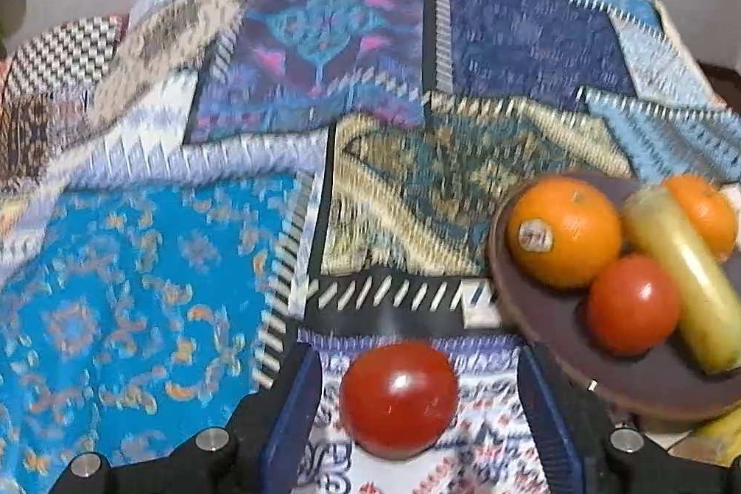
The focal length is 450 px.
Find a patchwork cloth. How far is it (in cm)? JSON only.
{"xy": [300, 142], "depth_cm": 30.9}
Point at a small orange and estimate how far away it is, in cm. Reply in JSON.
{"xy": [561, 229], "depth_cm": 21.9}
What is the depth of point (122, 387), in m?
0.167
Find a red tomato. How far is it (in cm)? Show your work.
Position in the image: (398, 392)
Edge pixels: (347, 429), (451, 366)
Apparent size = √((451 - 347)² + (429 - 366)²) = 122 px
Actual size ≈ 4.7 cm
Distance = focal length × actual size / apparent size = 450 × 4.7 / 122 = 17.3 cm
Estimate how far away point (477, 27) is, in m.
0.406
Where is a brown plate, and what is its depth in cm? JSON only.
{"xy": [664, 385], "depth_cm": 19.9}
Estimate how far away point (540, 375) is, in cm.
10.1
